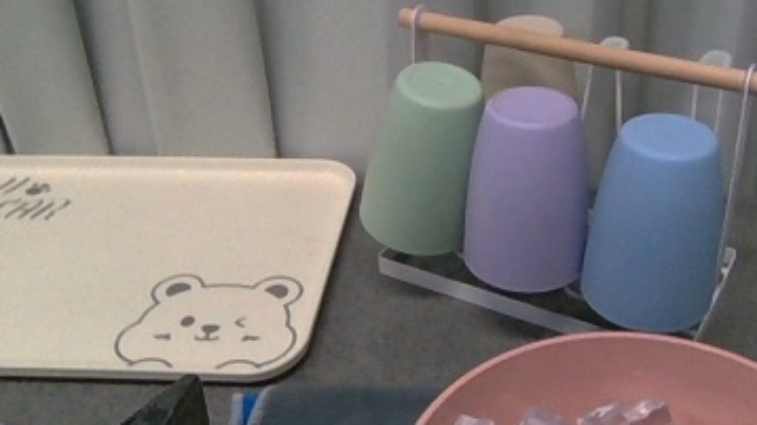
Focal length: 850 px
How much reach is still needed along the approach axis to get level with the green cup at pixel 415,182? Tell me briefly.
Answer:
14.9 inches ahead.
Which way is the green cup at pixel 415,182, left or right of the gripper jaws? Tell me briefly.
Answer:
It's left for the green cup at pixel 415,182.
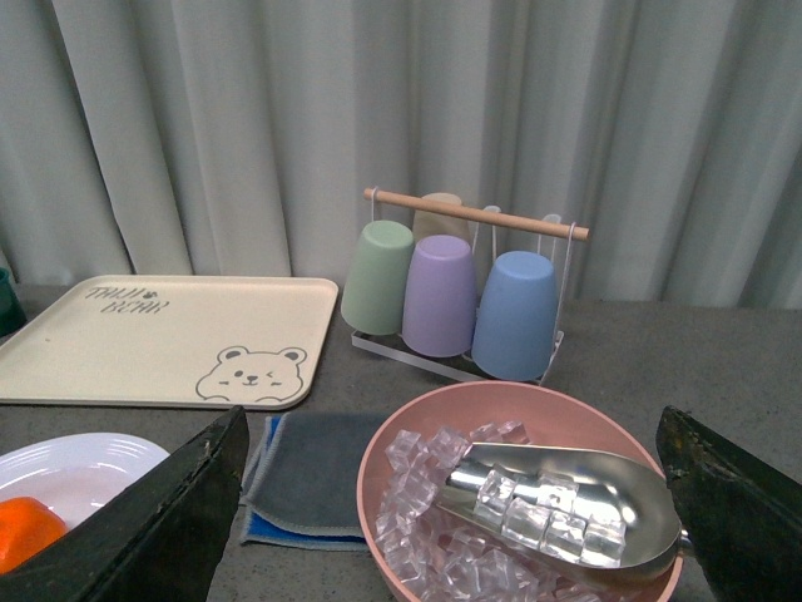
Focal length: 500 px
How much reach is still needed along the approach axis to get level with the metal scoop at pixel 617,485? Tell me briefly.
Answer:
5.4 inches ahead.
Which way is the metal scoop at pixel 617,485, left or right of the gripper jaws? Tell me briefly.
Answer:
It's right for the metal scoop at pixel 617,485.
